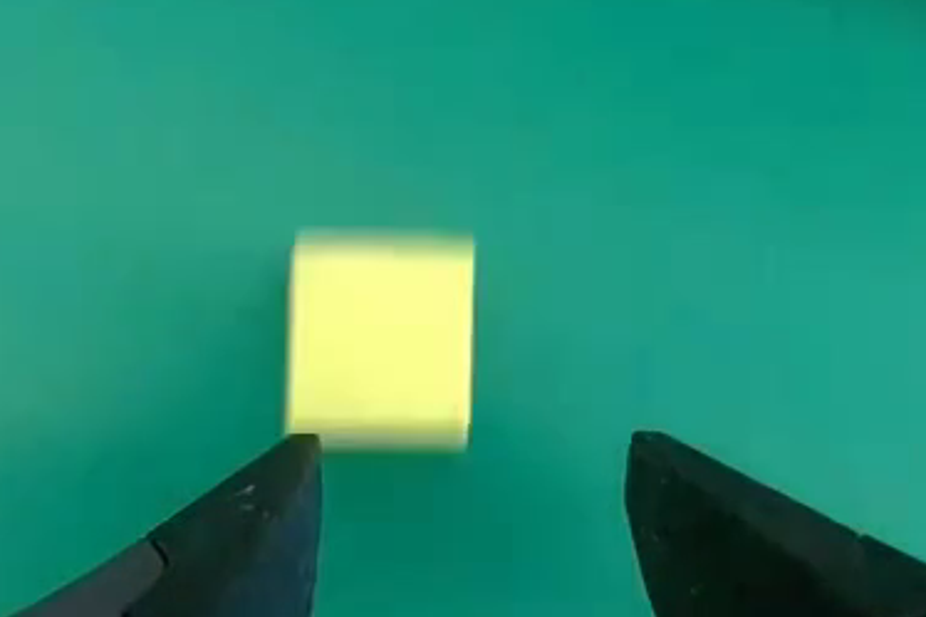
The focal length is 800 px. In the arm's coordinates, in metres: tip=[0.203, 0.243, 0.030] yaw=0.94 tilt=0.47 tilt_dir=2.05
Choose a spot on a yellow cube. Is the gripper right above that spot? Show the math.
Yellow cube: at (382, 340)
Where the gripper would land: (418, 464)
Gap right in the picture: about -0.010 m
Gap up in the picture: about 0.021 m
Picture right, in the arm's axes = (cos(yaw), sin(yaw)) = (cos(0.94), sin(0.94)) = (0.590, 0.808)
Picture up, in the arm's axes = (-sin(yaw), cos(yaw)) = (-0.808, 0.590)
Move = gap right * picture right + gap up * picture up = -0.010 * (0.590, 0.808) + 0.021 * (-0.808, 0.590) = (-0.023, 0.004) m
New position = tip + move = (0.203, 0.243) + (-0.023, 0.004) = (0.180, 0.247) m
Distance to move = sqrt((-0.023)^2 + 0.004^2) = 0.023 m
Lined up (within 0.02 m)? 0.023 >= 0.02, so no
